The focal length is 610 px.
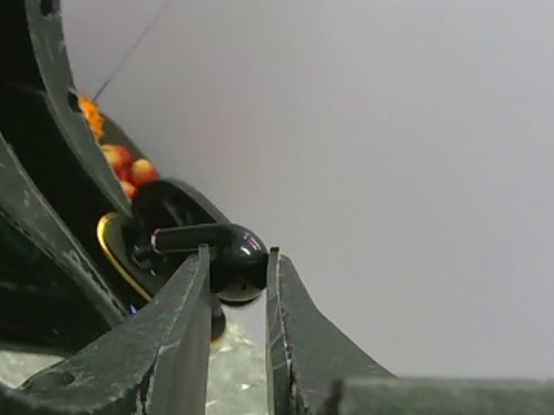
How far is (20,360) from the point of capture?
0.558 meters

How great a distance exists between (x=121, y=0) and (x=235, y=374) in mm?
565

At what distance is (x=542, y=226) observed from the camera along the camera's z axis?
71.1cm

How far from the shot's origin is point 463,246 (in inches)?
29.69

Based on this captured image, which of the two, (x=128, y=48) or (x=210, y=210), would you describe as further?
(x=128, y=48)

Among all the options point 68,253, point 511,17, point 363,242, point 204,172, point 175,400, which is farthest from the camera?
point 204,172

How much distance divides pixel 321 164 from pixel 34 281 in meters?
0.686

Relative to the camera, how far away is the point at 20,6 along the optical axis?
0.176 m

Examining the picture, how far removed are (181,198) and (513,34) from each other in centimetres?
64.4

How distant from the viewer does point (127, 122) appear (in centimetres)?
100.5

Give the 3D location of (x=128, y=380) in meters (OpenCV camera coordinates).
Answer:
(-0.018, 0.021, 0.074)

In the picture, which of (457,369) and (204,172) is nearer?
(457,369)

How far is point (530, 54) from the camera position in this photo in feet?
2.346

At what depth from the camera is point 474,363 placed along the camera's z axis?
0.748 metres

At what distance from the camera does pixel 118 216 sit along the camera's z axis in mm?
194

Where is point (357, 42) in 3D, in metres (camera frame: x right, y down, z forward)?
(0.108, -0.223, 0.818)

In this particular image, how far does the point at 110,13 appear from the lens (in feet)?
2.948

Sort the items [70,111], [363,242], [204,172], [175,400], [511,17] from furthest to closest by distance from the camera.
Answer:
[204,172], [363,242], [511,17], [70,111], [175,400]

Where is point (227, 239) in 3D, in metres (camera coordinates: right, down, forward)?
(-0.012, 0.008, 0.149)

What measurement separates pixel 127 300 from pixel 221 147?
0.748 meters

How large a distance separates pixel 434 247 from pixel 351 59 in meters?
0.275

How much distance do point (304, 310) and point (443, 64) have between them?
0.716 metres

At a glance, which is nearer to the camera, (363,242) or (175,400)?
(175,400)
